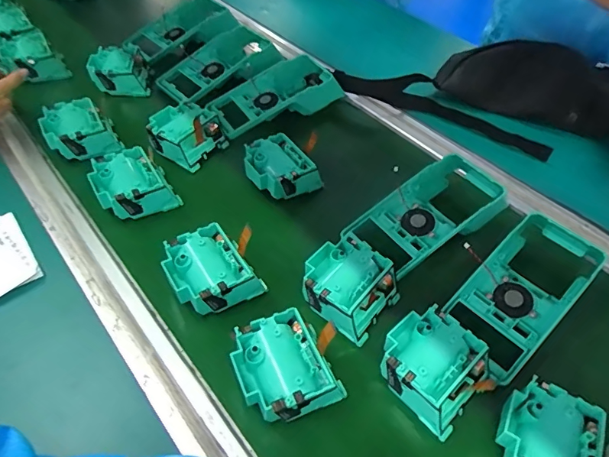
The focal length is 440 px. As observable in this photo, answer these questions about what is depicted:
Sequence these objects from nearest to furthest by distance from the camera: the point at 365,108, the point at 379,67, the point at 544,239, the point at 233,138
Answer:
the point at 544,239 < the point at 233,138 < the point at 365,108 < the point at 379,67

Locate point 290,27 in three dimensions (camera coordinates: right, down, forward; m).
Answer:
(-0.030, -0.435, 0.955)

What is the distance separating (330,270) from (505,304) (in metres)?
0.167

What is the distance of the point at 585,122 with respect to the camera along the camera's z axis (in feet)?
2.049

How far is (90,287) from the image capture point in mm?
415

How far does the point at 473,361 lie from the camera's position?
34.7 centimetres

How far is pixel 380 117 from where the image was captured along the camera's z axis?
65.0cm

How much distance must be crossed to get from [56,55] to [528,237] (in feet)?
2.438

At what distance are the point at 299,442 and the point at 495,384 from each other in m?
0.171

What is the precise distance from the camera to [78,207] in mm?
494

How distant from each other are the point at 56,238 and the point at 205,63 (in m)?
0.372

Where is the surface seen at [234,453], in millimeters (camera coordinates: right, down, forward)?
(-51, 166, 325)

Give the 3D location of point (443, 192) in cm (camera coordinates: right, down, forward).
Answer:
(16.8, -4.4, 53.1)

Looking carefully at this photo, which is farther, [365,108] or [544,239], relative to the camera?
[365,108]

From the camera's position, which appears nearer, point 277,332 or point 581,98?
point 277,332

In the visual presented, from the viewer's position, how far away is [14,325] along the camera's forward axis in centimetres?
40.6

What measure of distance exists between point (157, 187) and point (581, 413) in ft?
1.399

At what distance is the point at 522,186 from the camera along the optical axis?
0.552 metres

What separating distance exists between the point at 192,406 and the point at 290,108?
0.414 meters

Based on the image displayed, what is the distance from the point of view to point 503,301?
414mm

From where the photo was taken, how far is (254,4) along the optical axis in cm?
95.6

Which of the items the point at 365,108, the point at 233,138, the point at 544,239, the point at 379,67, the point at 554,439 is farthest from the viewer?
the point at 379,67

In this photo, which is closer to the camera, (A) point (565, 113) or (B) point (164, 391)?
(B) point (164, 391)
